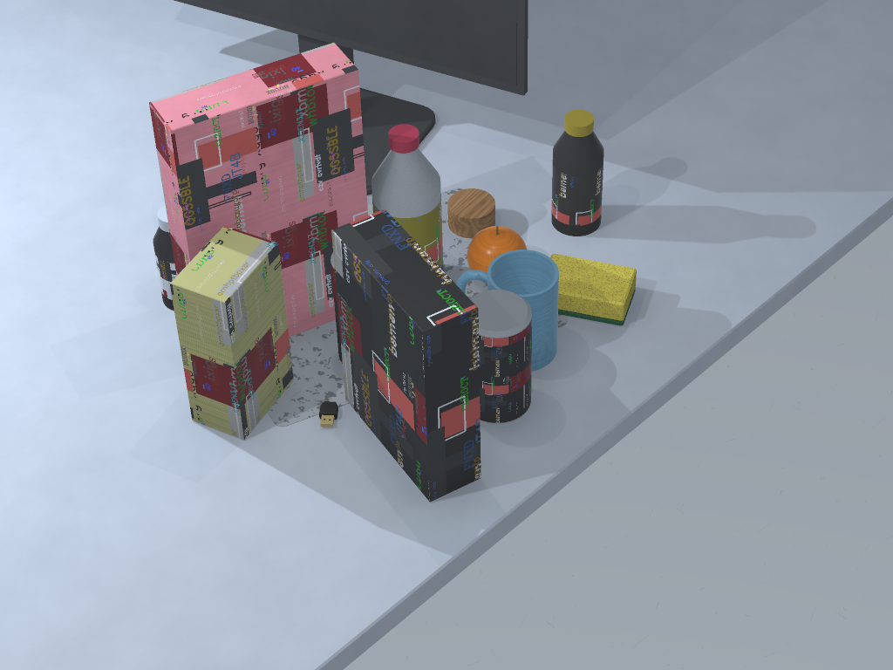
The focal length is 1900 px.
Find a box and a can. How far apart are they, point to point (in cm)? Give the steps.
Box: pixel (269, 167), depth ~ 178.1 cm
Can: pixel (504, 355), depth ~ 177.1 cm
Offset across the image ~ 28.2 cm
Depth offset = 178.1 - 177.1 = 1.0 cm
Total distance = sqrt(offset across the image**2 + depth offset**2) = sqrt(28.2**2 + 1.0**2) = 28.2 cm
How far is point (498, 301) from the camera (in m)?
1.785
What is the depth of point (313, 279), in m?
1.899
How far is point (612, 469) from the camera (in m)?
2.640
